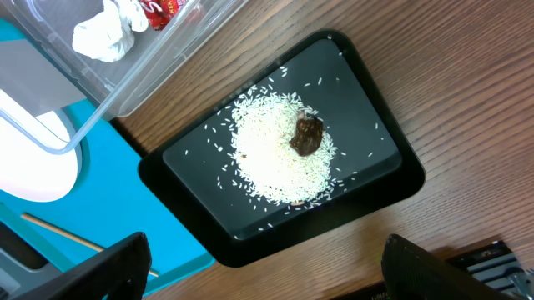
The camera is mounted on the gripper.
* **breadth of the black tray:** 19 cm
* **est. length of the black tray:** 27 cm
* **farthest of the rice located at (286,177) and the black tray:** The black tray
* **Euclidean distance the black tray located at (230,227) to the rice located at (286,177):** 12 cm
